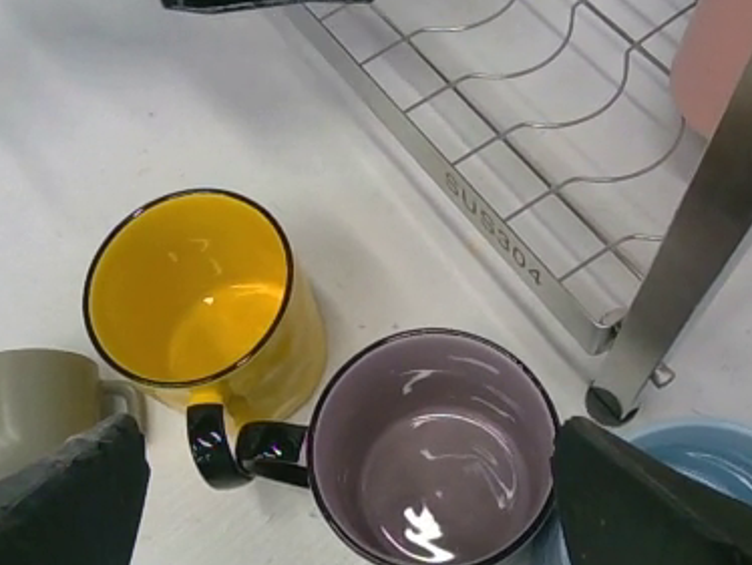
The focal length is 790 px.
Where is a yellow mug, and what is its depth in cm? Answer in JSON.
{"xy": [200, 302], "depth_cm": 39.4}
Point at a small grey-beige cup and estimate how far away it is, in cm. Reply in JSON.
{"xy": [17, 403], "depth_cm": 33.8}
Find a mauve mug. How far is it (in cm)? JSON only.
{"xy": [427, 443], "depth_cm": 34.6}
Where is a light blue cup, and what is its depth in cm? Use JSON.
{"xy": [726, 457], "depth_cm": 26.5}
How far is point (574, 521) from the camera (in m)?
0.14
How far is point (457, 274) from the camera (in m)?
0.39
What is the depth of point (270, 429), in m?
0.30
